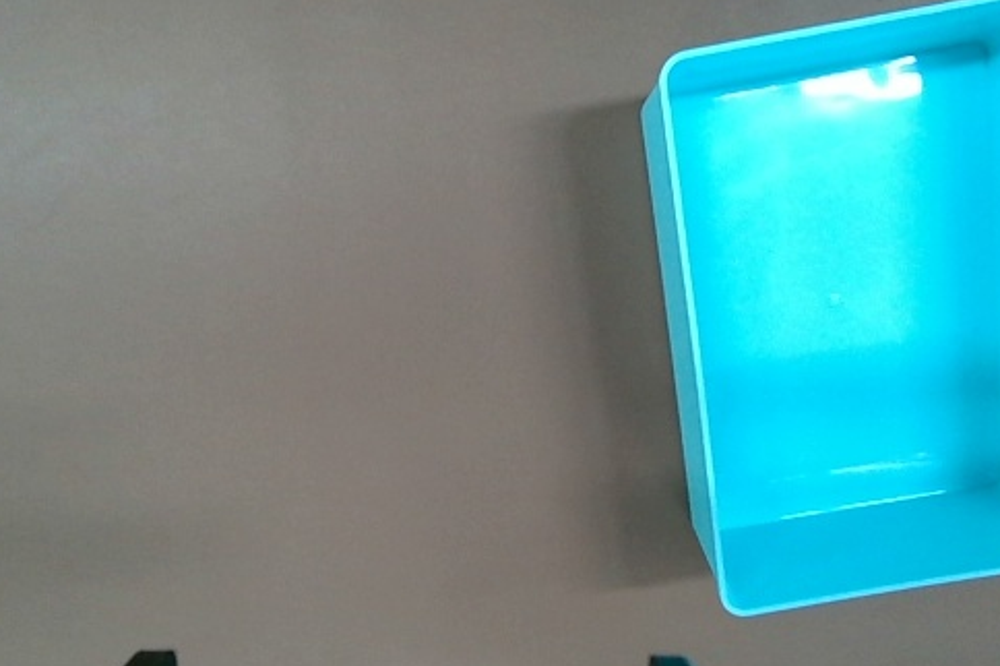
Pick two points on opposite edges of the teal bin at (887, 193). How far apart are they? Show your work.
Physical span ~ 31.6 cm
Edges: (880, 17), (950, 579)
Apparent span = sqrt((950 - 880)**2 + (579 - 17)**2) = 566 px
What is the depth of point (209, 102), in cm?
51.3
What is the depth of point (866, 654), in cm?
58.9
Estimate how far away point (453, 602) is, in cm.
58.3
